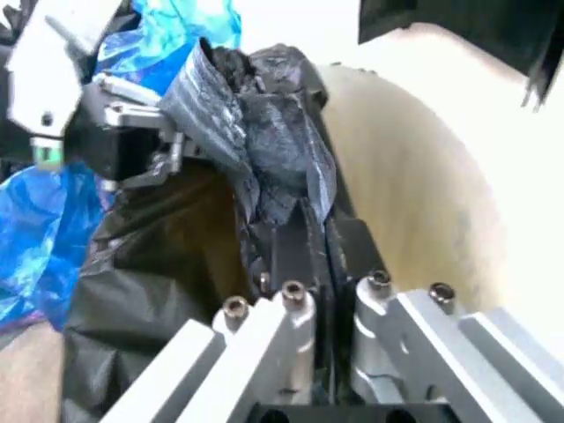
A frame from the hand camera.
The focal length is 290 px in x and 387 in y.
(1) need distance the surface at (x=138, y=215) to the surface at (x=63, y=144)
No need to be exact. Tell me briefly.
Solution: Best guess: 5 cm.
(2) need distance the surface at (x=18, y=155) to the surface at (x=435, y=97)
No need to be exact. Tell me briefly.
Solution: Best guess: 44 cm.
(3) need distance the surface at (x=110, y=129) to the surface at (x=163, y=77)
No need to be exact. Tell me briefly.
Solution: Best guess: 43 cm.
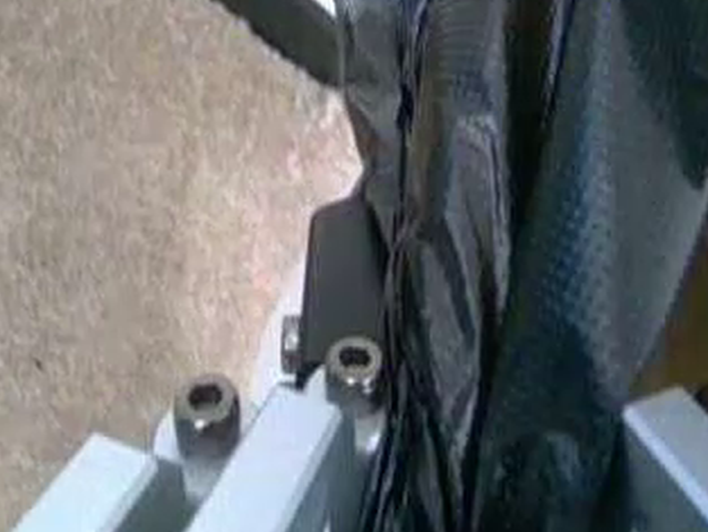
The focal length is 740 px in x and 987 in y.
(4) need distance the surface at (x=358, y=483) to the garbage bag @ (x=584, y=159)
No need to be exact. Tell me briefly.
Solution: Best guess: 4 cm.
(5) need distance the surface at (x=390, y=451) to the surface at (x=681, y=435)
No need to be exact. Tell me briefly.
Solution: Best guess: 3 cm.
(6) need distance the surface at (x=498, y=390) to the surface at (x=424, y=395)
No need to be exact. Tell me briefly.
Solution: Best guess: 1 cm.
